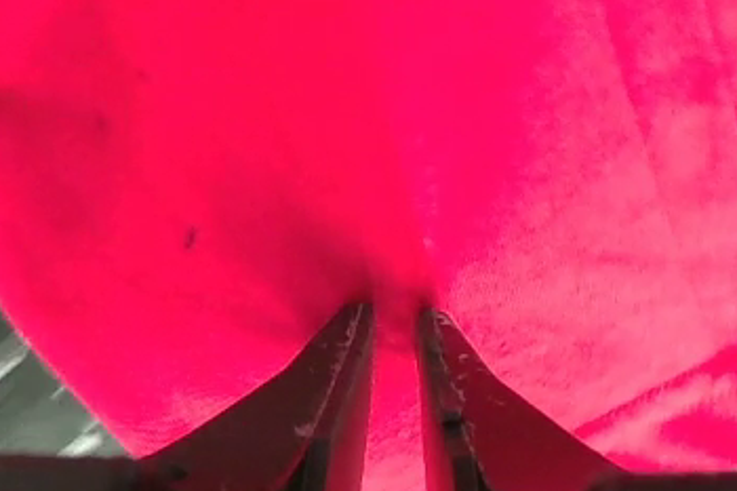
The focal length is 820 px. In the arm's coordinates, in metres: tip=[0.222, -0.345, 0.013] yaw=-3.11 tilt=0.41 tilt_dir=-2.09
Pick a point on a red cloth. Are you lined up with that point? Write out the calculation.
Red cloth: at (601, 30)
Spot straight below the gripper: (386, 333)
Error right in the image ~ 0.034 m
Error up in the image ~ 0.055 m
Image right, in the arm's axes = (cos(yaw), sin(yaw)) = (cos(-3.11), sin(-3.11)) = (-1.000, -0.032)
Image up, in the arm's axes = (-sin(yaw), cos(yaw)) = (0.032, -1.000)
Move = error right * image right + error up * image up = 0.034 * (-1.000, -0.032) + 0.055 * (0.032, -1.000) = (-0.032, -0.056) m
Target = tip + move = (0.222, -0.345) + (-0.032, -0.056) = (0.190, -0.401) m
Distance to move = sqrt((-0.032)**2 + (-0.056)**2) = 0.064 m
Lined up (within 0.02 m)? 0.064 >= 0.02, so no
